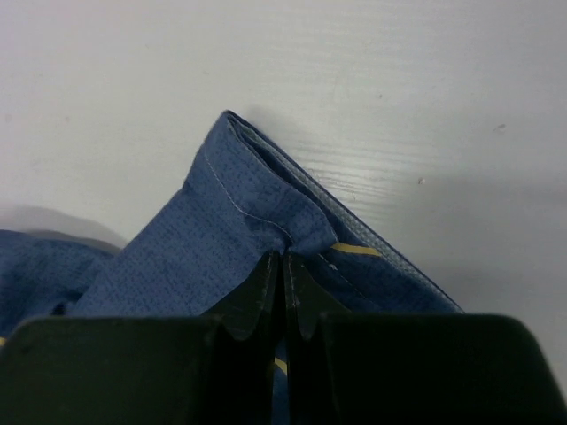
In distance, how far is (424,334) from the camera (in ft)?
0.107

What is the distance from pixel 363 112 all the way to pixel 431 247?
6.8 cm

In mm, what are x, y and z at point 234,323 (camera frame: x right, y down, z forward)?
(-10, 24, 74)

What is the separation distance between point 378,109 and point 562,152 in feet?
0.247

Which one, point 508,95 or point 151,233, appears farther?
point 151,233

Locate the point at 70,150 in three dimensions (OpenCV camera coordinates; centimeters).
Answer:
(-13.2, -3.8, 21.7)

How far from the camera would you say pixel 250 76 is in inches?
6.96

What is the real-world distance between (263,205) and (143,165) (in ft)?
0.304

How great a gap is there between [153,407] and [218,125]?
0.139m

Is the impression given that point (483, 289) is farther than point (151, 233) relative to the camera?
No

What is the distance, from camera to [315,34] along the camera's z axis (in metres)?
0.167

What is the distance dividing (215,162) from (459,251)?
0.113 m

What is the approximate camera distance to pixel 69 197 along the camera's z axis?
0.713 ft

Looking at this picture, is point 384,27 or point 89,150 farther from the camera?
point 89,150

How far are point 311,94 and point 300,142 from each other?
2.4 centimetres

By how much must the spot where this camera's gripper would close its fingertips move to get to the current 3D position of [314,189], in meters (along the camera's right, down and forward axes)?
(0.014, -0.030, 0.001)

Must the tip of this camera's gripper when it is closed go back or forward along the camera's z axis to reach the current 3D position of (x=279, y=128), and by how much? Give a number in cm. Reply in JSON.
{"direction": "forward", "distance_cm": 2.3}

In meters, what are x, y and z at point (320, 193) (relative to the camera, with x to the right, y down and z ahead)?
(0.017, -0.008, 0.151)

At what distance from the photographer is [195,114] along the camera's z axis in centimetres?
18.6

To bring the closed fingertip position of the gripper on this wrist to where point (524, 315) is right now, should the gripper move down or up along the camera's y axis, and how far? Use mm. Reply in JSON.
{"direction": "down", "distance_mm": 23}

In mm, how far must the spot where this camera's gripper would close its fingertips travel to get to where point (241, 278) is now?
20

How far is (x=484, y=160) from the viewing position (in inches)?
5.80

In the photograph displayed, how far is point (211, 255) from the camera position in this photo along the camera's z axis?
159 mm

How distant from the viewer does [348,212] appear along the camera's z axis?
0.487 feet

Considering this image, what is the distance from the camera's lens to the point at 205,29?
0.185 metres

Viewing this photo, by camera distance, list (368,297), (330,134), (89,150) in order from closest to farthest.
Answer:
1. (368,297)
2. (330,134)
3. (89,150)

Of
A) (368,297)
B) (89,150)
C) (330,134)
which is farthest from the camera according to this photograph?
(89,150)
